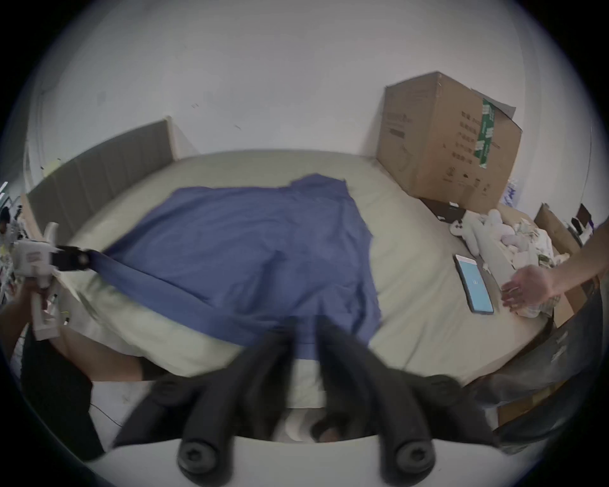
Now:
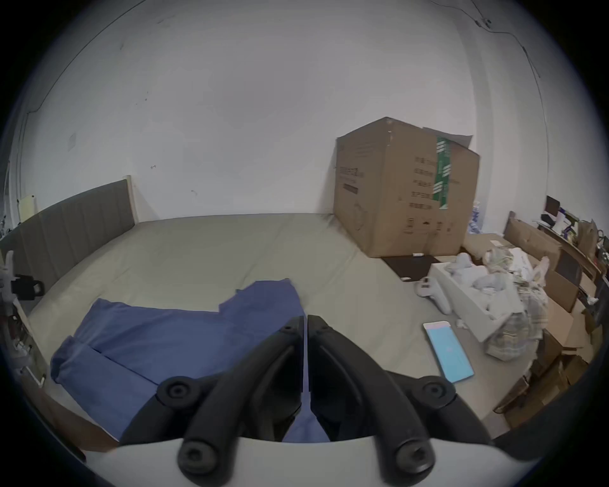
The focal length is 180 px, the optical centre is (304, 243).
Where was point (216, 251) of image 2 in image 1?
[265, 173]
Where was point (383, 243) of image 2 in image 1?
[423, 185]
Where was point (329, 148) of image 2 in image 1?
[377, 96]
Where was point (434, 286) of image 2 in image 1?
[466, 229]
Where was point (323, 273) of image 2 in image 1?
[368, 198]
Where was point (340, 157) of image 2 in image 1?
[388, 103]
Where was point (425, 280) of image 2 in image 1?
[459, 222]
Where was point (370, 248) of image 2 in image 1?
[411, 188]
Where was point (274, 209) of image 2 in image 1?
[318, 146]
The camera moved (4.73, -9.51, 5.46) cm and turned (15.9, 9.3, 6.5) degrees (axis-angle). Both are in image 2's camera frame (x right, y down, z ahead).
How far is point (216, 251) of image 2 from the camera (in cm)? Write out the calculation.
In image 1: (265, 173)
Lens distortion: too large to triangulate
Depth: about 63.0 cm
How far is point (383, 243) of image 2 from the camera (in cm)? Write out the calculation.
In image 1: (423, 185)
Lens distortion: too large to triangulate
Depth: about 62.5 cm
